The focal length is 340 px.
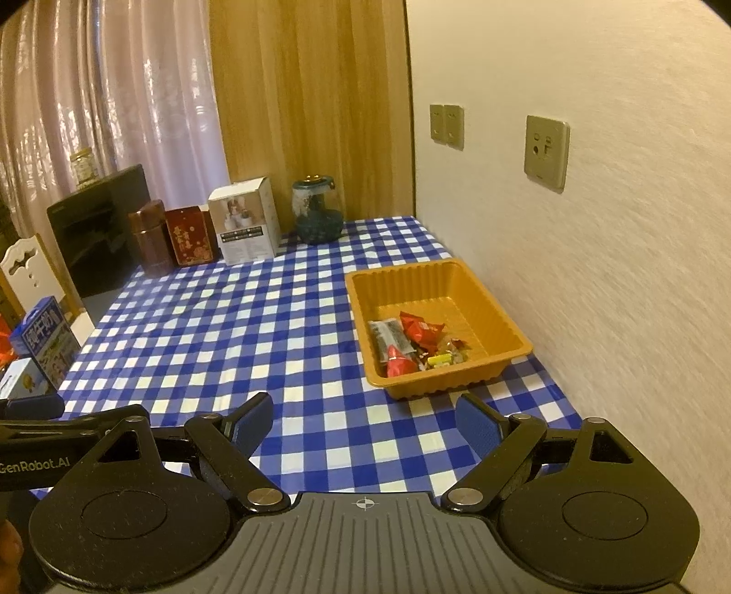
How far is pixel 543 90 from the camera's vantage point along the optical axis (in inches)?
12.48

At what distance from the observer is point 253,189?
0.719 m

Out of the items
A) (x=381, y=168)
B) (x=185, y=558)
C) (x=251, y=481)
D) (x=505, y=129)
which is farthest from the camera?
(x=381, y=168)

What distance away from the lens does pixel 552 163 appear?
347mm

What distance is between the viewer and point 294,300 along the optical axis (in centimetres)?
65.9

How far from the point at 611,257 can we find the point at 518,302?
22.2cm

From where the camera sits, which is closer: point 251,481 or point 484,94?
point 251,481

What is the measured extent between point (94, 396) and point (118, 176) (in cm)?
78.1

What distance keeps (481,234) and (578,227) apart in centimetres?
27.1

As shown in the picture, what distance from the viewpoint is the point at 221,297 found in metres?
0.698

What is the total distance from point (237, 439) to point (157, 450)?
1.14 inches

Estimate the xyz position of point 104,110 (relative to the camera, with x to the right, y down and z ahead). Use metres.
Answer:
(-1.362, -1.084, 1.147)

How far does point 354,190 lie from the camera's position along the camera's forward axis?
90.6 cm

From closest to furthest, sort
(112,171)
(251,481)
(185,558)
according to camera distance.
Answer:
(185,558) < (251,481) < (112,171)

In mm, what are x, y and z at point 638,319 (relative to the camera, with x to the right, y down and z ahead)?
(278, 3, 265)

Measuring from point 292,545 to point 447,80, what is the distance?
0.756m

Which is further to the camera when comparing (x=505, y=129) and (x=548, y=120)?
(x=505, y=129)

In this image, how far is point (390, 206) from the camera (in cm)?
95.4

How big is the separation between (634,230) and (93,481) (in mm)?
398

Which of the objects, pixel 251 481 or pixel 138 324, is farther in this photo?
pixel 138 324

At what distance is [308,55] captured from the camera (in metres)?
0.666

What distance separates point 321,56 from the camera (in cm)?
67.2

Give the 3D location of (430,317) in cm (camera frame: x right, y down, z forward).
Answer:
(11.3, 0.2, 57.5)
